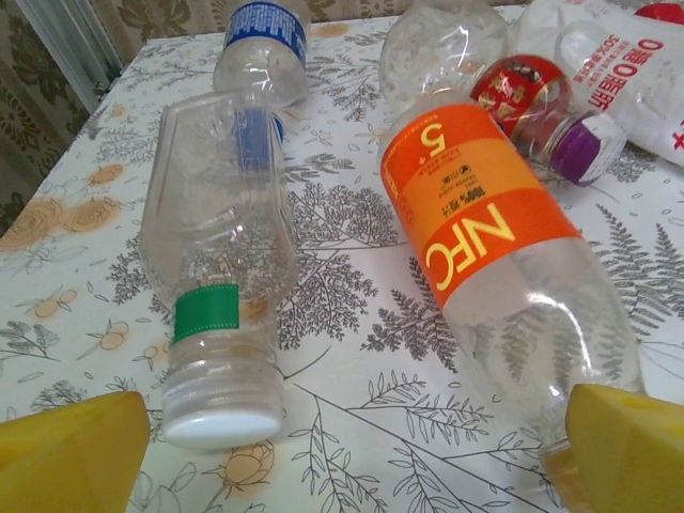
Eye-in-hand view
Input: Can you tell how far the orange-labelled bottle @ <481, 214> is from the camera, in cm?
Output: approximately 14.5 cm
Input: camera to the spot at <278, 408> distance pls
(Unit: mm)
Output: approximately 141 mm
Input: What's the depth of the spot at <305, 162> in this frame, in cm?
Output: approximately 26.5 cm
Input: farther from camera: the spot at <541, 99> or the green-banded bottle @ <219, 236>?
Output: the spot at <541, 99>
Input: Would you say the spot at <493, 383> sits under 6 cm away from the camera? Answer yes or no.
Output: no
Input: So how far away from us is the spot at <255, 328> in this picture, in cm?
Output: approximately 15.3 cm
